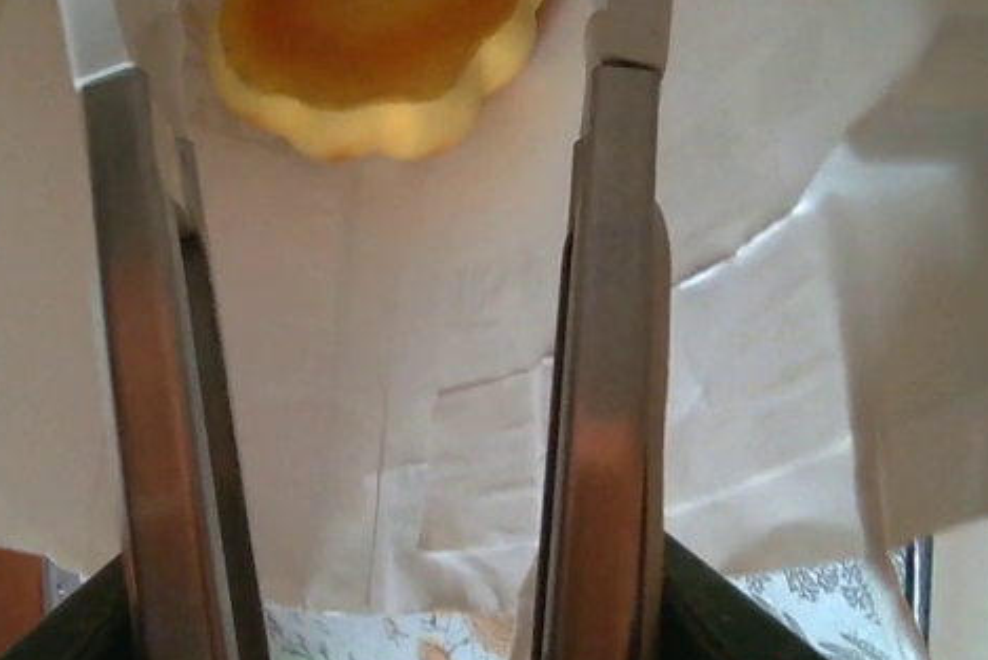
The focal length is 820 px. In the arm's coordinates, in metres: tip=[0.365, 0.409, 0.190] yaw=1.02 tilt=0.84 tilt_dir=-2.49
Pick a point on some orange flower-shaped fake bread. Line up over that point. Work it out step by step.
Orange flower-shaped fake bread: pixel (369, 28)
Going straight down, the gripper lands at: (874, 312)
Offset right in the picture ≈ -0.093 m
Offset up in the picture ≈ 0.072 m
Picture right, in the arm's axes = (cos(yaw), sin(yaw)) = (cos(1.02), sin(1.02)) = (0.523, 0.852)
Picture up, in the arm's axes = (-sin(yaw), cos(yaw)) = (-0.852, 0.523)
Move = offset right · picture right + offset up · picture up = -0.093 · (0.523, 0.852) + 0.072 · (-0.852, 0.523) = (-0.110, -0.042) m
Target = tip + move = (0.365, 0.409) + (-0.110, -0.042) = (0.255, 0.367) m
Distance to move = √((-0.110)² + (-0.042)²) = 0.118 m
Lined up already (within 0.02 m)? 0.118 ≥ 0.02, so no
